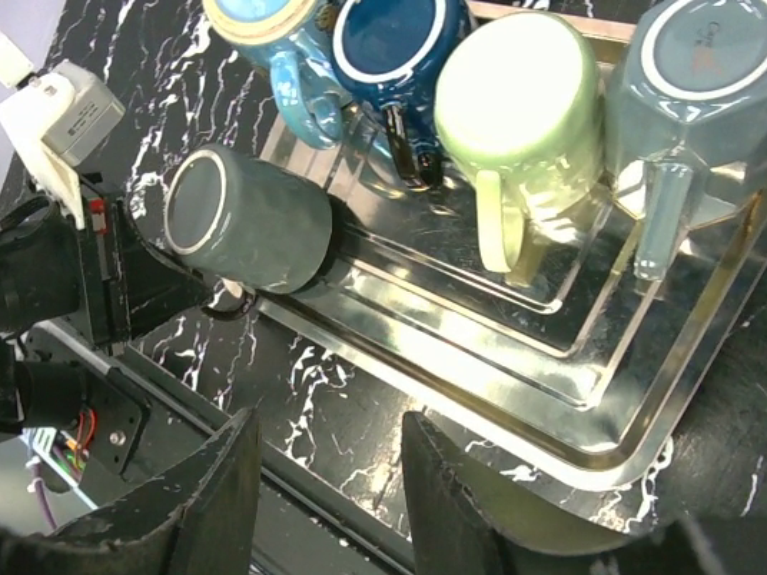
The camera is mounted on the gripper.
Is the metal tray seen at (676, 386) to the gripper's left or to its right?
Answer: right
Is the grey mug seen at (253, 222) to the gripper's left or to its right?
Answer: left
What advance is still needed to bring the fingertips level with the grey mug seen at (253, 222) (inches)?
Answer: 8.4 in
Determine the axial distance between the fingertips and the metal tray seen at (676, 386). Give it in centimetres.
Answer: 9.8 cm
